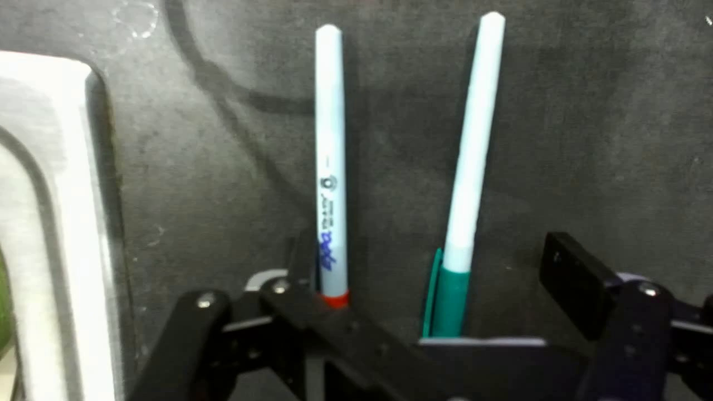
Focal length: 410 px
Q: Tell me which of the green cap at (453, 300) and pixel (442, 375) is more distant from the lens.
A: the green cap at (453, 300)
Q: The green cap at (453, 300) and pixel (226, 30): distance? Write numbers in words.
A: thirteen centimetres
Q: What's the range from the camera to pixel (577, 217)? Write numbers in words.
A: sixteen centimetres
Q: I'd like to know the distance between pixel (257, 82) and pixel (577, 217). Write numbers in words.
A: thirteen centimetres
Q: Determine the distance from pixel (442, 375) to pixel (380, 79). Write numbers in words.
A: ten centimetres
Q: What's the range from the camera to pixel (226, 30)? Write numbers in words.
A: fourteen centimetres
